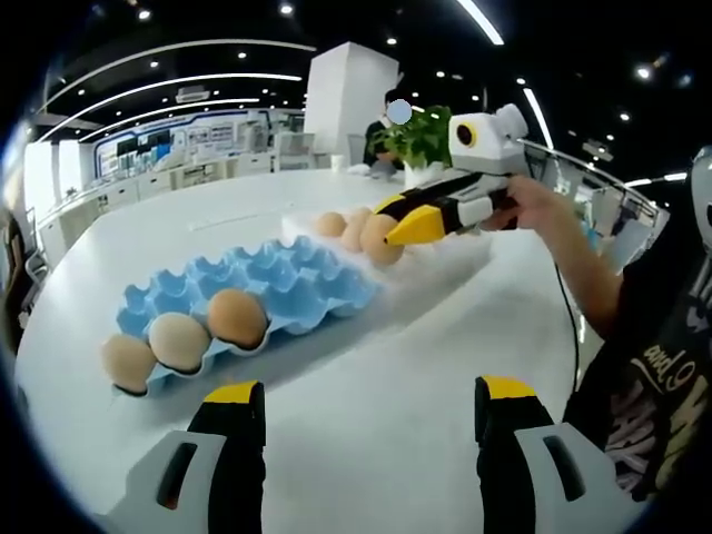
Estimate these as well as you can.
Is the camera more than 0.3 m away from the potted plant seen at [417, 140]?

Yes.

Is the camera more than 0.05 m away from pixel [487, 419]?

Yes.

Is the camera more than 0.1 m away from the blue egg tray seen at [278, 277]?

Yes.

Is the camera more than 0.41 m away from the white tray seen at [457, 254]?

No.

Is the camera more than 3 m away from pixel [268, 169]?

No.

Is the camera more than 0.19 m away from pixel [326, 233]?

Yes.

